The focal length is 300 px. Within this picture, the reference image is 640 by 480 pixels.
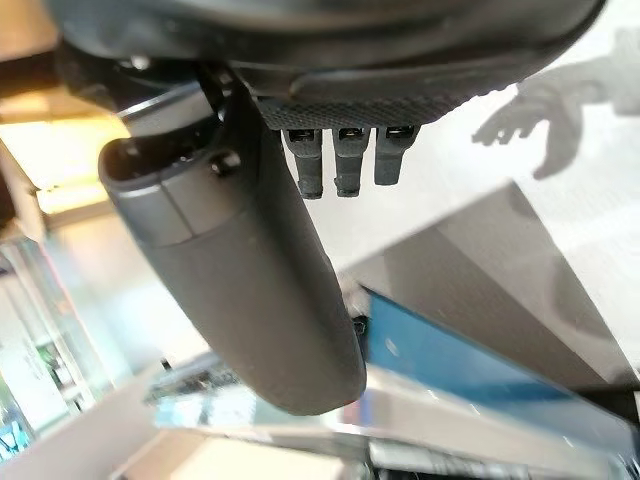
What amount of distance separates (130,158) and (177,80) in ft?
0.048

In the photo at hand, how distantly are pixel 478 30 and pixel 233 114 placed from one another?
39 mm

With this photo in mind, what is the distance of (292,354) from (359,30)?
64mm

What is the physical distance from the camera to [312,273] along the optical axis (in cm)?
6.7

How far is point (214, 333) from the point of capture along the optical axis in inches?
2.59

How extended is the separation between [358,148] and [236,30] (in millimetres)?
108

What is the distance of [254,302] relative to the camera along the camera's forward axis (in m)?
0.060

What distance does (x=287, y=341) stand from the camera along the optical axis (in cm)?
6.8

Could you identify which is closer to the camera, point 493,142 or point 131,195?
point 131,195

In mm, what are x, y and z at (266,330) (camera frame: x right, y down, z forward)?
(-11, 17, 65)

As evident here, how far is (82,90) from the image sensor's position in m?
0.047

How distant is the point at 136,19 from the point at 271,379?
73mm

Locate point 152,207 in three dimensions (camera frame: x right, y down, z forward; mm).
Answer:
(-26, -7, 48)

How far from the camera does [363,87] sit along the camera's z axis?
5.7cm

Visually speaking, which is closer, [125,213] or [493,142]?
[125,213]

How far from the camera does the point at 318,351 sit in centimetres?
7.4

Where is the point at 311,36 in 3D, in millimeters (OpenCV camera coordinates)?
(-1, -30, 43)

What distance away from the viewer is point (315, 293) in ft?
0.223

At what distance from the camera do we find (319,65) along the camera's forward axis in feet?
0.159
